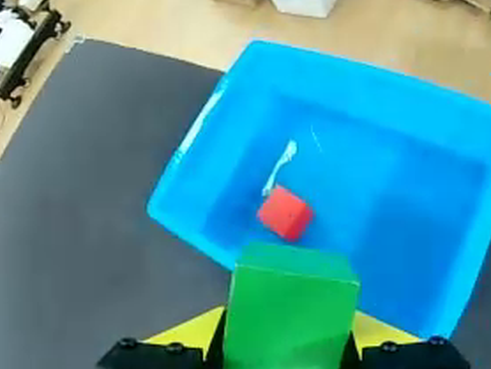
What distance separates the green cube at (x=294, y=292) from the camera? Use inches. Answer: 3.7in
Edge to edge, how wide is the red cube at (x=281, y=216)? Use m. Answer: 0.038m
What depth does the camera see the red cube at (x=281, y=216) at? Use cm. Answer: 27.5cm
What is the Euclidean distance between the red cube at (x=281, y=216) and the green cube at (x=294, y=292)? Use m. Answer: 0.181m
